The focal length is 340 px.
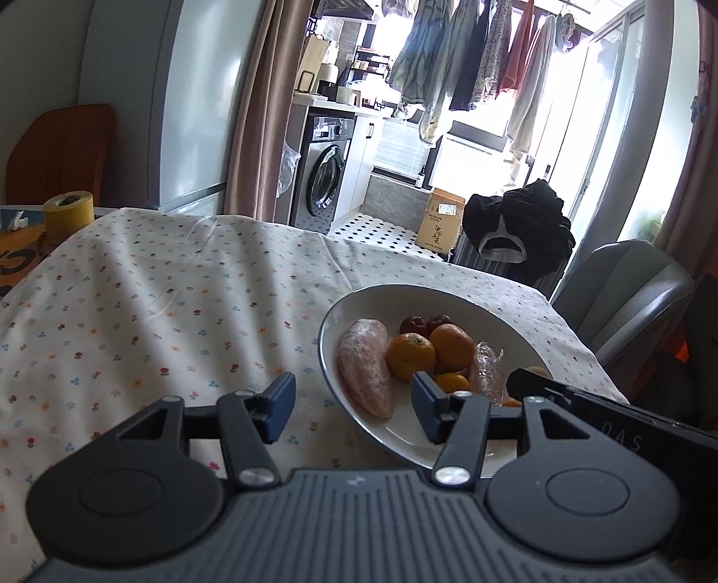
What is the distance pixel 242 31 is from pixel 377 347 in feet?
3.537

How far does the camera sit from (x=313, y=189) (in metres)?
1.719

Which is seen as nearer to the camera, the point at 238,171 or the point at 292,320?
the point at 292,320

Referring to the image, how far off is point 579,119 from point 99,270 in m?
2.277

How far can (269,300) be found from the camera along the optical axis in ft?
1.009

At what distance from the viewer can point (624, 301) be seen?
0.750 m

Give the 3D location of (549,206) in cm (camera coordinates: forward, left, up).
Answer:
(103.7, -71.2, 33.8)

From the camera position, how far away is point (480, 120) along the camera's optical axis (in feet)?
7.180

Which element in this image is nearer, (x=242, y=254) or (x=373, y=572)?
(x=373, y=572)

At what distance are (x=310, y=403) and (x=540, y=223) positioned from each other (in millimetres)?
1119

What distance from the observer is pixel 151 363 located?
0.670 feet

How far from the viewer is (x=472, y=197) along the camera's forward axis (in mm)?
1140

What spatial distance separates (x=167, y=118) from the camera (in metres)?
0.690

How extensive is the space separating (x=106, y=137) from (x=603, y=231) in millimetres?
1695

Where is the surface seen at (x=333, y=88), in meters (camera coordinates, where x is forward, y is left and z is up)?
(1.668, 0.119, 1.235)

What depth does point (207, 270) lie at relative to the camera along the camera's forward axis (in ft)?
1.093

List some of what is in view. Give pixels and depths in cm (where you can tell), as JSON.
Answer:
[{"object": "grey chair", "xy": [629, 291], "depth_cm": 74.4}, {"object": "yellow tape roll", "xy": [67, 214]}, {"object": "small orange", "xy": [451, 382], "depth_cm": 24.3}, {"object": "white bowl", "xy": [326, 351], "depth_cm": 23.2}]

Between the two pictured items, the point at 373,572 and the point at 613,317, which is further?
the point at 613,317
